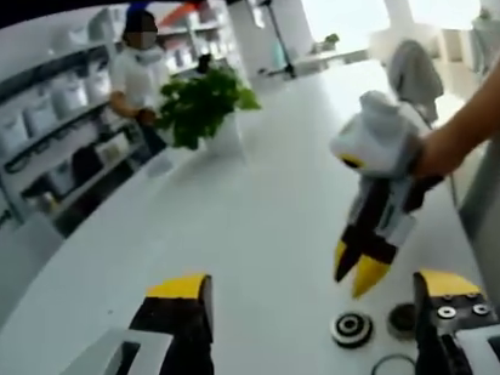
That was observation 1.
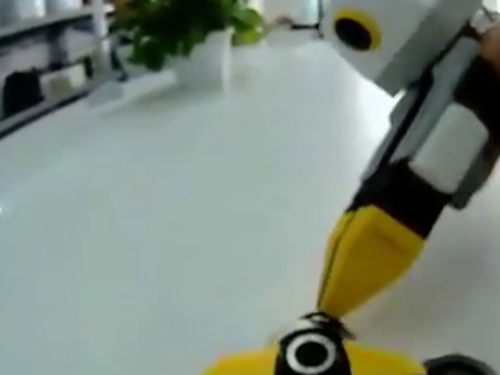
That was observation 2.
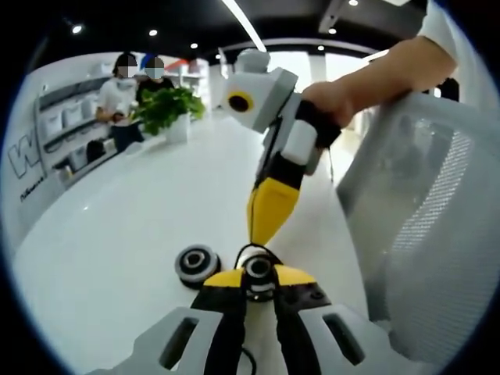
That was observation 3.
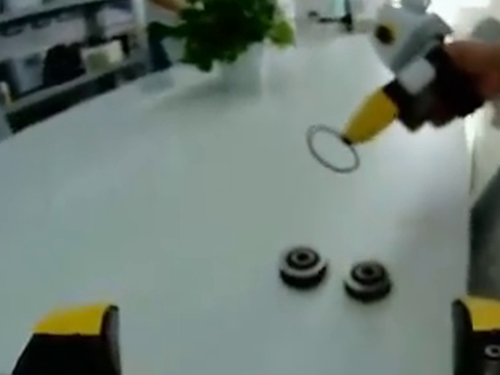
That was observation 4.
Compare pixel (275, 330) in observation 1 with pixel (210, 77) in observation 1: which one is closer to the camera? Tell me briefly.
Pretty sure it's pixel (275, 330) in observation 1.

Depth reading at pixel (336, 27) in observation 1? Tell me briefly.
157.2 in from the camera.

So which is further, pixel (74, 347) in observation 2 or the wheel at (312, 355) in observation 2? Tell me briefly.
Pixel (74, 347) in observation 2, I'd say.

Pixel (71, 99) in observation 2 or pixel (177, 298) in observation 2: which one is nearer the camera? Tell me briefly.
Pixel (177, 298) in observation 2 is the nearer one.

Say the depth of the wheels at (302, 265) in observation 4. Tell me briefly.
Its depth is about 12.0 in.

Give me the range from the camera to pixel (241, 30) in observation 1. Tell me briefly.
178.5 in, roughly.

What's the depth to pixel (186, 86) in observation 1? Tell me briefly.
Maybe 31.0 in.

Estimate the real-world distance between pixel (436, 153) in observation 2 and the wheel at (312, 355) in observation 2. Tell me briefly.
Approximately 3.4 in.

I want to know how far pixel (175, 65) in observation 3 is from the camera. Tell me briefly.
99.1 in, roughly.

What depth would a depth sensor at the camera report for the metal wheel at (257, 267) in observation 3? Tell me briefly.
Close to 4.9 in.

